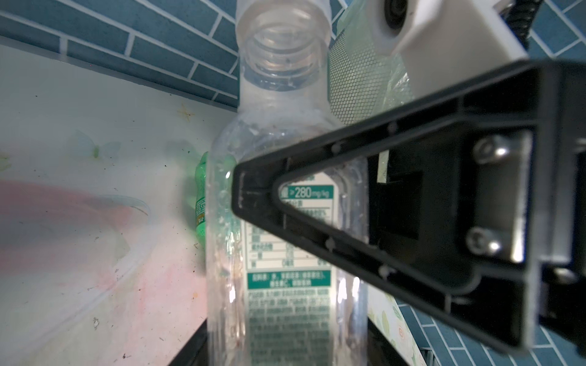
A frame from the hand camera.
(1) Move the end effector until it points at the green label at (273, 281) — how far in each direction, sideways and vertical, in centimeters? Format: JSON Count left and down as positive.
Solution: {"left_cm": 0.3, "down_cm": -3.7}
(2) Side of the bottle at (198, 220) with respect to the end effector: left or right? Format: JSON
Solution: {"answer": "left"}
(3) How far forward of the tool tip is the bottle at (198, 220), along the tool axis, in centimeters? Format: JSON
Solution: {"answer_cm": 14.9}
